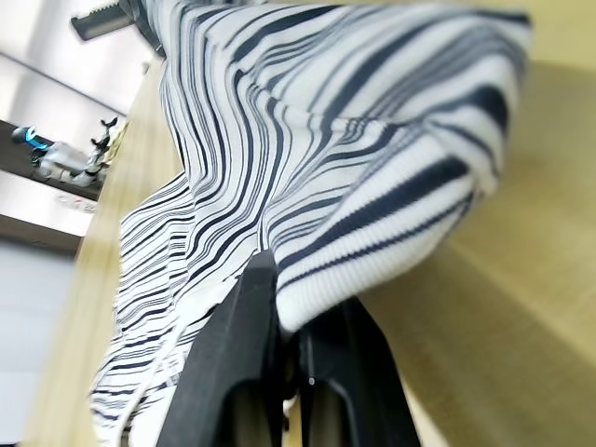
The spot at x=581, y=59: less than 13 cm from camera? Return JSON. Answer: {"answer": true}
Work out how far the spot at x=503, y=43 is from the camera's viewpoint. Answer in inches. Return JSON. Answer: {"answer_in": 3}
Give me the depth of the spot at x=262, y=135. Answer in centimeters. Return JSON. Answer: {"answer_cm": 12}
